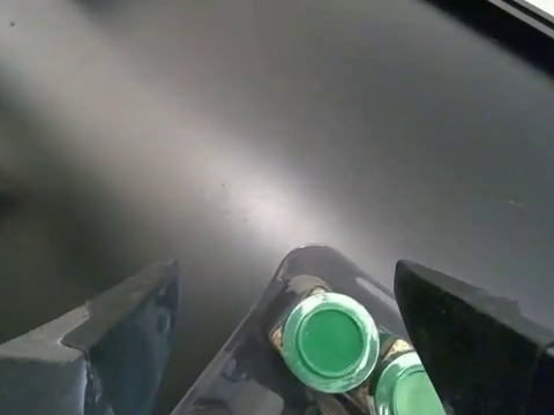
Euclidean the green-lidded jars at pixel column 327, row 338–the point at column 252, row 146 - 18.9 cm.
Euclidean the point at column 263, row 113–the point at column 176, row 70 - 9.3 cm.
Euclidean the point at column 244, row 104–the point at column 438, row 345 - 28.0 cm.
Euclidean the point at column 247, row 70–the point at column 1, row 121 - 23.0 cm.
